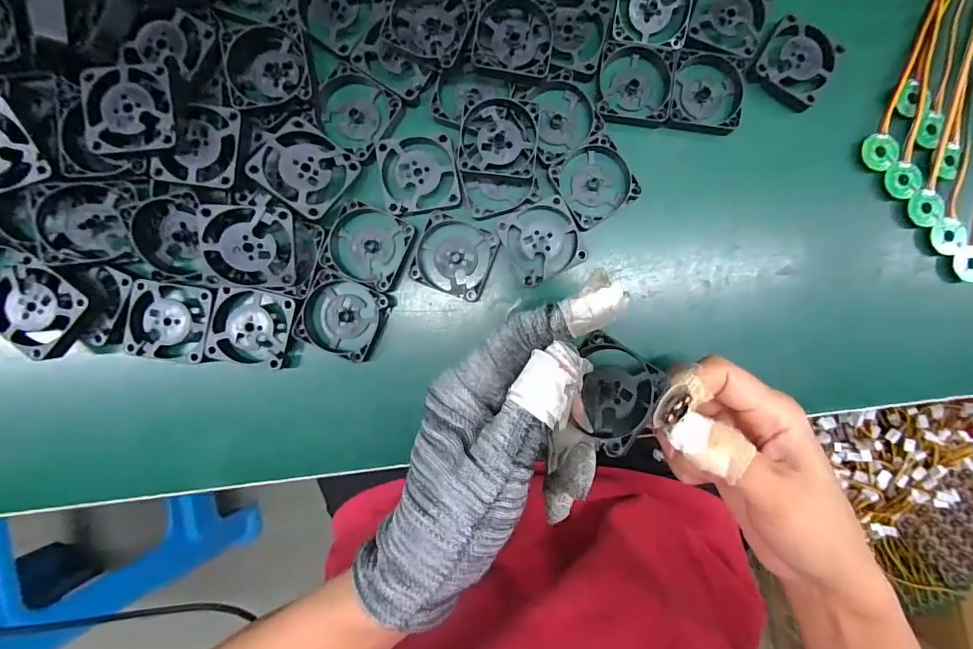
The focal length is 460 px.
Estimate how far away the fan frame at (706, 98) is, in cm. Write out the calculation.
Edge pixels: (706, 52), (707, 132)
True span ≈ 4.5 cm
Apparent span = √((707 - 706)² + (132 - 52)²) = 80 px
Depth = focal length × true span / apparent span = 460 × 4.5 / 80 = 25.9 cm
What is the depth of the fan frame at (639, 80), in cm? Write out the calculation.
Edge pixels: (635, 46), (635, 123)
True span ≈ 4.3 cm
Apparent span = 123 - 46 = 77 px
Depth = focal length × true span / apparent span = 460 × 4.3 / 77 = 25.7 cm
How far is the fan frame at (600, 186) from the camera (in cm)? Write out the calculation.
Edge pixels: (564, 203), (626, 162)
True span ≈ 4.1 cm
Apparent span = √((626 - 564)² + (203 - 162)²) = 74 px
Depth = focal length × true span / apparent span = 460 × 4.1 / 74 = 25.5 cm
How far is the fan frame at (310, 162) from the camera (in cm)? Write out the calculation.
Edge pixels: (263, 138), (341, 195)
True span ≈ 4.9 cm
Apparent span = √((341 - 263)² + (195 - 138)²) = 97 px
Depth = focal length × true span / apparent span = 460 × 4.9 / 97 = 23.2 cm
